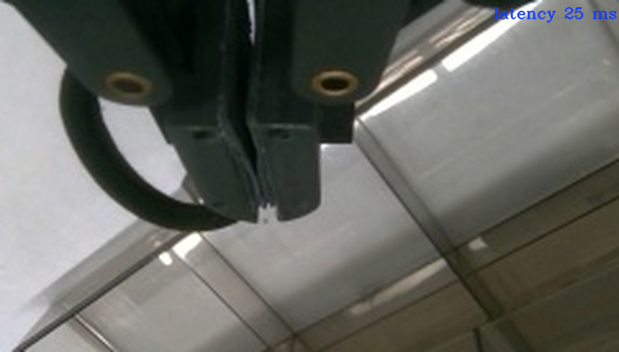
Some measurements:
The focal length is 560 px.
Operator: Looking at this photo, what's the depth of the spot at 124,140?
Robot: ~7.4 inches.
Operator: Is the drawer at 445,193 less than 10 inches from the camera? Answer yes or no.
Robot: Yes.
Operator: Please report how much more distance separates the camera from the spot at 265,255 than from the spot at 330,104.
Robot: ~5.0 inches.
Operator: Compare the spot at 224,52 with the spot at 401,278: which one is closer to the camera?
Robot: The spot at 224,52.
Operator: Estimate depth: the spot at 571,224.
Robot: ~6.7 inches.
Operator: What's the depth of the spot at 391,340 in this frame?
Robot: ~7.8 inches.
